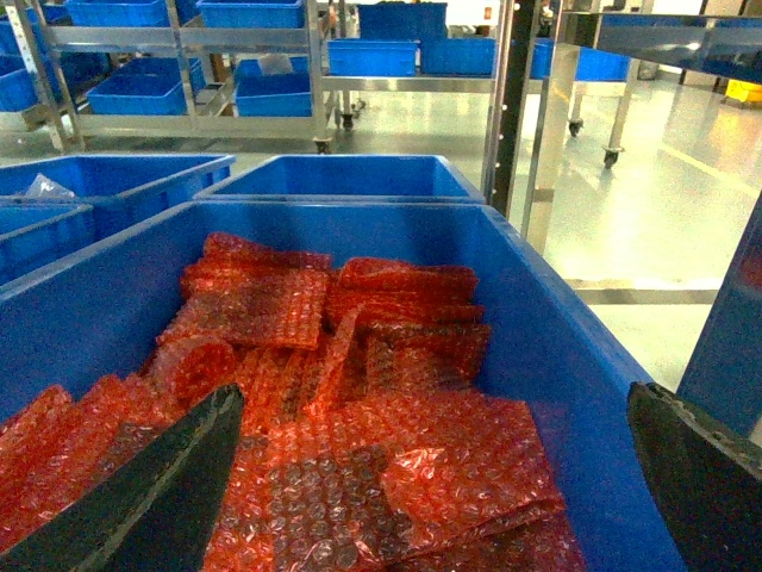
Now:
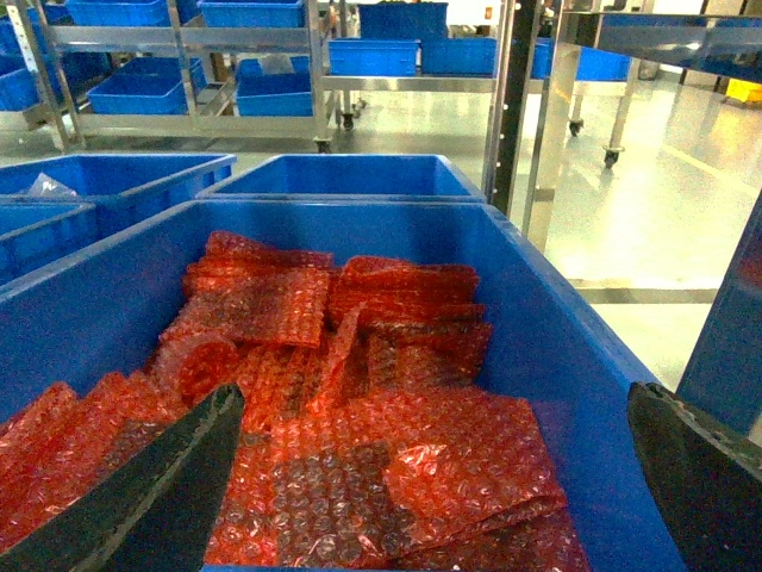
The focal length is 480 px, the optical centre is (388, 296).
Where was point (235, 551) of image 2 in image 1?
[230, 556]
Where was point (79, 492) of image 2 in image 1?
[72, 497]
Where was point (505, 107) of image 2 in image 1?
[504, 108]
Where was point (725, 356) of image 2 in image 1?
[725, 359]
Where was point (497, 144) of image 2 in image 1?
[496, 145]
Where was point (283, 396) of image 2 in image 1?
[281, 398]
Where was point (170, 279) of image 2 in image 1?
[168, 280]
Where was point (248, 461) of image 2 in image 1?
[244, 465]
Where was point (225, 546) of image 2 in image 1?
[221, 551]
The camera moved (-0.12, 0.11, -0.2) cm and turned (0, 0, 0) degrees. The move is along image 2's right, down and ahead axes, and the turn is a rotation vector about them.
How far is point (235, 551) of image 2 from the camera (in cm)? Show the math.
Same point in image 1: (230, 556)
Lens distortion: small
Corrected for the turn = (230, 556) rotated by (0, 0, 0) degrees = (230, 556)
Shift in x = 230 - 235 = -5 px, too small to triangulate
Depth by eye ~ 21.5 cm
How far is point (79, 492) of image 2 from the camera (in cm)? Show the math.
Same point in image 1: (72, 497)
Lens distortion: small
Corrected for the turn = (72, 497) rotated by (0, 0, 0) degrees = (72, 497)
Shift in x = 72 - 79 = -7 px, too small to triangulate
Depth by eye ~ 21.6 cm
